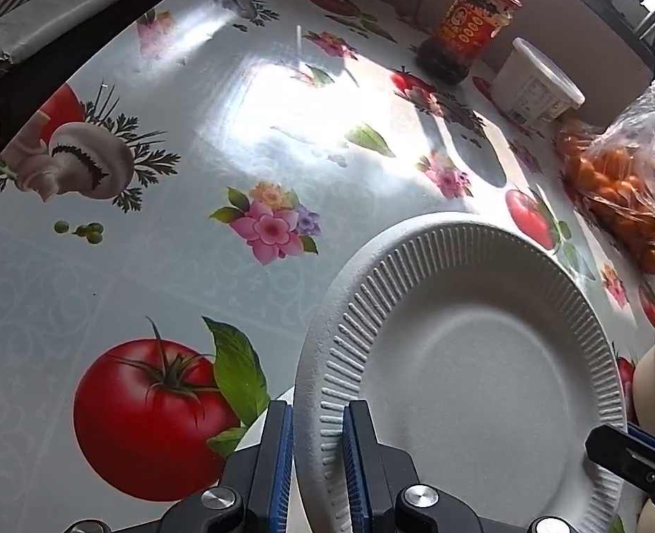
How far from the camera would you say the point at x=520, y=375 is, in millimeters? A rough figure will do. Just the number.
167

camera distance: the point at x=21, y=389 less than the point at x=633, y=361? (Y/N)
Y

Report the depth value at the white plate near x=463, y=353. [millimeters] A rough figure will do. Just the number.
160

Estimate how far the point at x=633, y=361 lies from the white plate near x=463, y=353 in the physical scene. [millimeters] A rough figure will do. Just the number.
313

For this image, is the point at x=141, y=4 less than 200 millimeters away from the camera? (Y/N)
N

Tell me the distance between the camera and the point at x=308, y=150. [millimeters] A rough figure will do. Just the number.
276

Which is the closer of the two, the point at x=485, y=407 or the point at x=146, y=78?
point at x=485, y=407

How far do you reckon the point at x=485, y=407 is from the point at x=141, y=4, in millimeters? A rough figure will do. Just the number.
500

